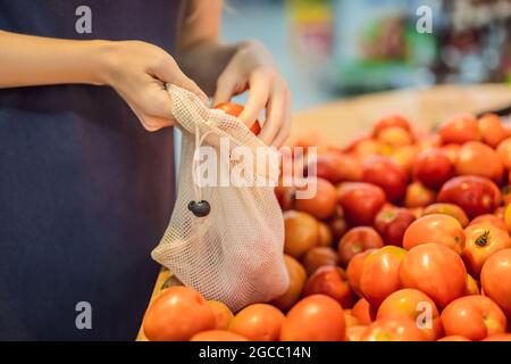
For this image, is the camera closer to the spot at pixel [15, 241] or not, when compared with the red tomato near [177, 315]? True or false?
False.

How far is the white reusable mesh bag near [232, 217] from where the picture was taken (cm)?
Maybe 119.7 centimetres.

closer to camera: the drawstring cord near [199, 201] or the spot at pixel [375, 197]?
I'd say the drawstring cord near [199, 201].

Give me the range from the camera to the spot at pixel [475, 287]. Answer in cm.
About 117.2 centimetres from the camera.

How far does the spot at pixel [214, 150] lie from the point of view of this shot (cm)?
Approximately 118.6 centimetres.

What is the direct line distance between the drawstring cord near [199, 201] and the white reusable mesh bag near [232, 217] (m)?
Around 0.068 metres, point to point.

